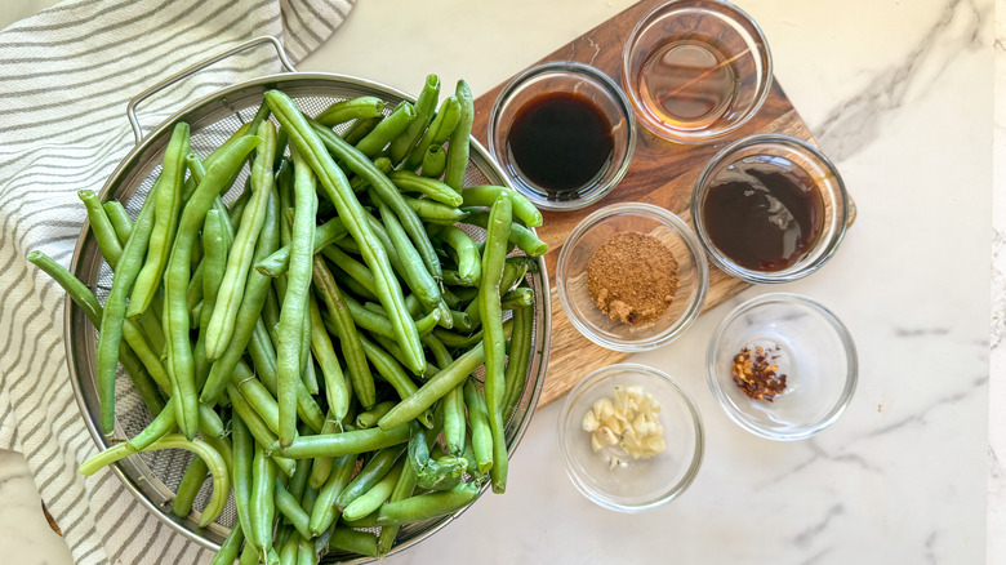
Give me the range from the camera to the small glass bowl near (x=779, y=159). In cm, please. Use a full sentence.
The camera is separated from the small glass bowl near (x=779, y=159) by 50.7 centimeters.
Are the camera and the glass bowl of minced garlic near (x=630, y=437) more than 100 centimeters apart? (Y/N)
N
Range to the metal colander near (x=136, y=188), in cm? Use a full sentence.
The estimated depth of the metal colander near (x=136, y=188) from the camera is 45.6 centimeters.
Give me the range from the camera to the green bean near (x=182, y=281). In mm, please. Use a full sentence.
From where the picture was taken, the green bean near (x=182, y=281) is about 412 millimeters away.
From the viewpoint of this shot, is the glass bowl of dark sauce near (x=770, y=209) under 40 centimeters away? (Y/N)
N
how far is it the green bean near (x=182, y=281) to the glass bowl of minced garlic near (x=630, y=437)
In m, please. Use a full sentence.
distance from the green bean near (x=182, y=281) to the glass bowl of minced garlic near (x=630, y=437) is roughly 0.236 meters
